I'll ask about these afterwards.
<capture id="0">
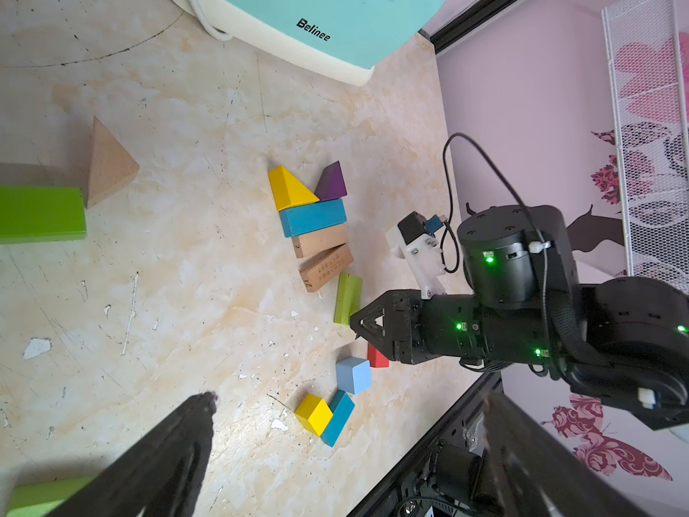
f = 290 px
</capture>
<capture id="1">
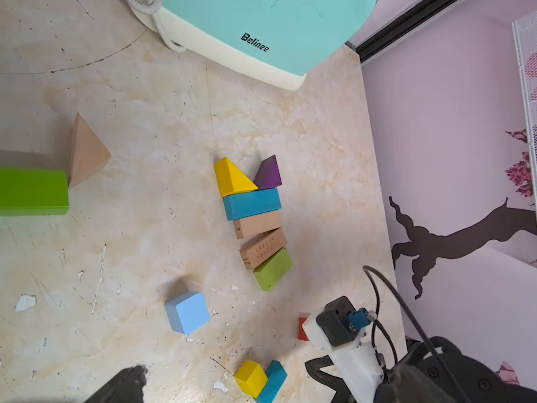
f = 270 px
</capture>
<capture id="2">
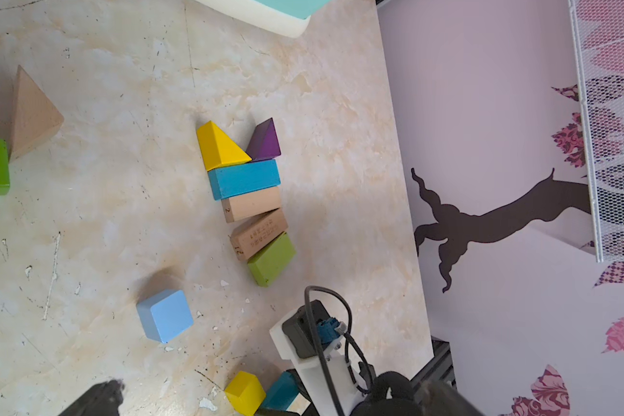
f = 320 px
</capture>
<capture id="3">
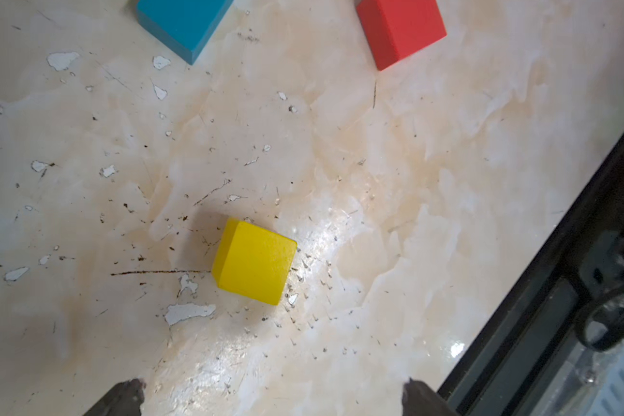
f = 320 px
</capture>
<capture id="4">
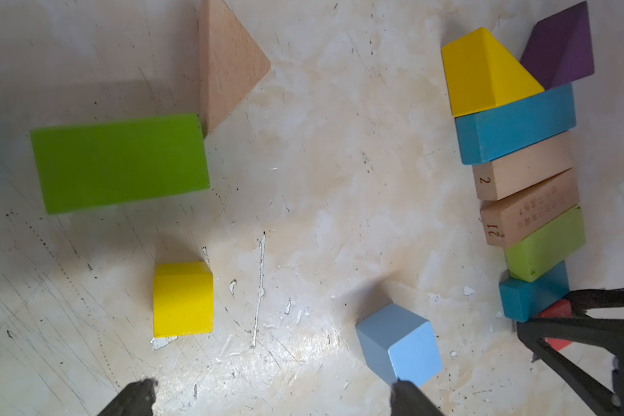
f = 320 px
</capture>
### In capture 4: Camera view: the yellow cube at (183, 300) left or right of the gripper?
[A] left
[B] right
[A]

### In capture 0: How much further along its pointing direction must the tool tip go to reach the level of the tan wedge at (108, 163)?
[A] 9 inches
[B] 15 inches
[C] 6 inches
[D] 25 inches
[C]

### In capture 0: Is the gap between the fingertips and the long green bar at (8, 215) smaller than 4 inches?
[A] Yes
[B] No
[B]

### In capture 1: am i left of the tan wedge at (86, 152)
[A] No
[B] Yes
[A]

